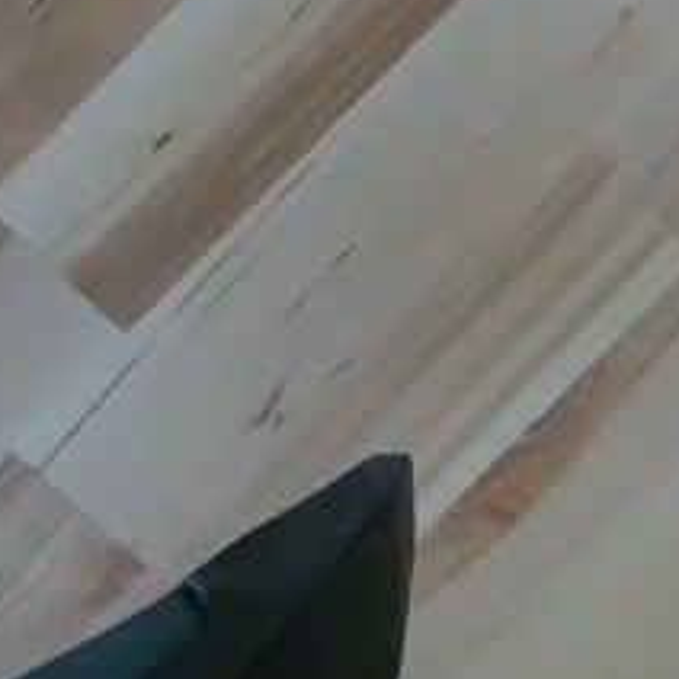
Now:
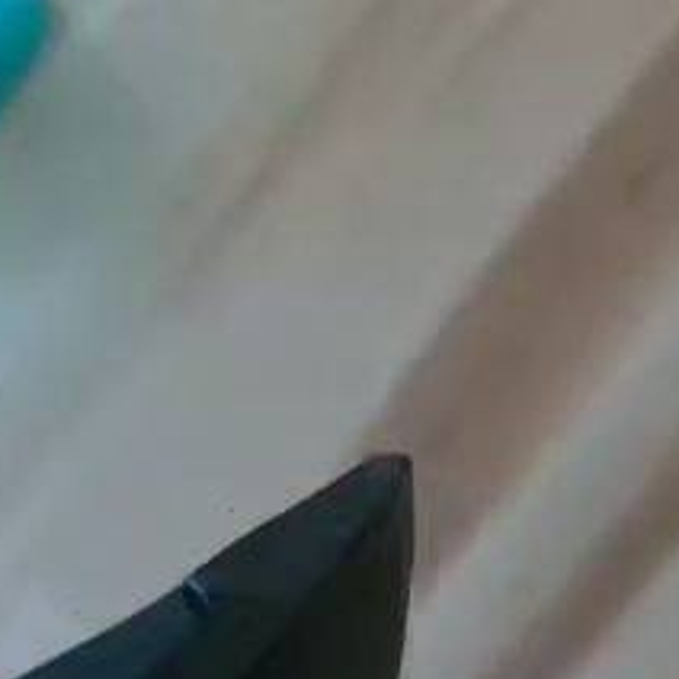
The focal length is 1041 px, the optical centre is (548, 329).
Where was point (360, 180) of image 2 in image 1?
out of view
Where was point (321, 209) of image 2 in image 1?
out of view
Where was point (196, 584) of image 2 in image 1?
on the gripper
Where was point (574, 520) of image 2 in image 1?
[230, 71]
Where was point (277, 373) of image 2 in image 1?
out of view
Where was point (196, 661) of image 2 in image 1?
on the gripper
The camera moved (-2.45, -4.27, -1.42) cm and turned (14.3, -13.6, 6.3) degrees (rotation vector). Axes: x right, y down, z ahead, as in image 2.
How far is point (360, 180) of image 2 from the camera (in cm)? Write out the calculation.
Same point in image 1: out of view, so can't triangulate
Estimated depth ≈ 29.2 cm
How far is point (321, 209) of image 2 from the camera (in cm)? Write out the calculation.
Same point in image 1: out of view, so can't triangulate
Estimated depth ≈ 29.3 cm
